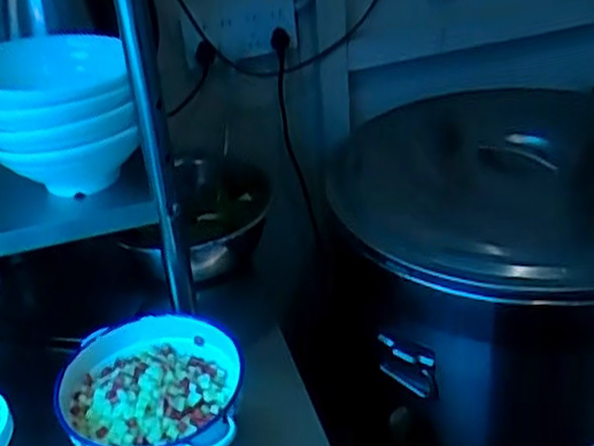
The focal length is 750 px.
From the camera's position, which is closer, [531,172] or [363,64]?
[531,172]

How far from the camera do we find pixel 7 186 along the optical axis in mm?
890

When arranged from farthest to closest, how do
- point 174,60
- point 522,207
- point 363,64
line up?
point 363,64 → point 174,60 → point 522,207

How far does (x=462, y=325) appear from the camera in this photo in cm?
91.5

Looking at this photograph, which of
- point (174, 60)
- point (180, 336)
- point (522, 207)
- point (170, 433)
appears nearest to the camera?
point (170, 433)

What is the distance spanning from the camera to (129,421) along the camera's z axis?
746mm

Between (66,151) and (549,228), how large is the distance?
2.120 feet

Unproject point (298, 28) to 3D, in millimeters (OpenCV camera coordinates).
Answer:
(1, -309, 1200)

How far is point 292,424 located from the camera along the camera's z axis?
0.788 metres

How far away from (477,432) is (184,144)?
2.217ft

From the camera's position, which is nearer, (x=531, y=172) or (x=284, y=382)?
(x=284, y=382)

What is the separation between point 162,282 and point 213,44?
43.0 centimetres

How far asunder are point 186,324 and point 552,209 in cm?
53.6

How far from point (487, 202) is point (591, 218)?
0.467 feet

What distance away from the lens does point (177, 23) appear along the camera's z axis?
1.152 metres

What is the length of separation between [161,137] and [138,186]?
6.9 cm

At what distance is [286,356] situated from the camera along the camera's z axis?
88.4 centimetres

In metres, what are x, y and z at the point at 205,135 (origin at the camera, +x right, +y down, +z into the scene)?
(-0.163, -0.155, 1.323)

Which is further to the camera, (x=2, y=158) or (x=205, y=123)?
(x=205, y=123)

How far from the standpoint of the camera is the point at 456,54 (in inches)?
59.02

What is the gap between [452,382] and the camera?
975mm

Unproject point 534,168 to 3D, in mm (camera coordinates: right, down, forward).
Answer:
(331, -77, 1085)

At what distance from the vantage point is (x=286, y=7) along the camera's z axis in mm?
1198
